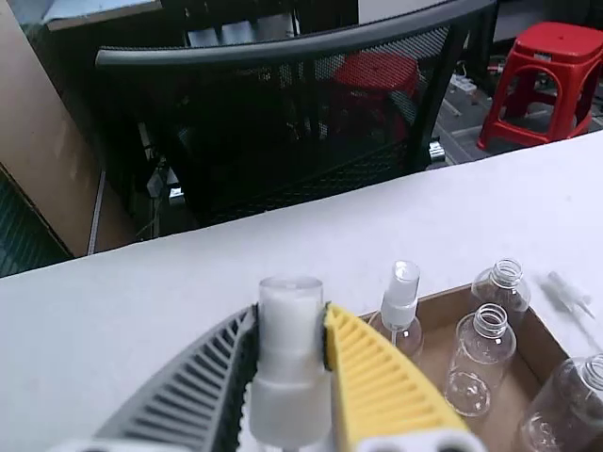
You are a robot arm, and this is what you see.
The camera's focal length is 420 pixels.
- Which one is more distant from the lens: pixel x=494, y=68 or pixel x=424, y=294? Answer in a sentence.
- Seen from the camera, of pixel x=494, y=68 and pixel x=424, y=294 the further one is pixel x=494, y=68.
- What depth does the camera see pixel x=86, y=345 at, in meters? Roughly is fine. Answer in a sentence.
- The distance from the camera to pixel x=86, y=345 is 0.44 m.
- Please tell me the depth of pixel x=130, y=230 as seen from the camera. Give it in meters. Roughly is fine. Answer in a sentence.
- Pixel x=130, y=230 lies at roughly 1.82 m from the camera.
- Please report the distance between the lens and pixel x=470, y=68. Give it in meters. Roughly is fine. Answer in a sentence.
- Seen from the camera, pixel x=470, y=68 lies at a depth of 2.22 m.
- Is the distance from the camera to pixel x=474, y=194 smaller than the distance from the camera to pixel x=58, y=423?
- No
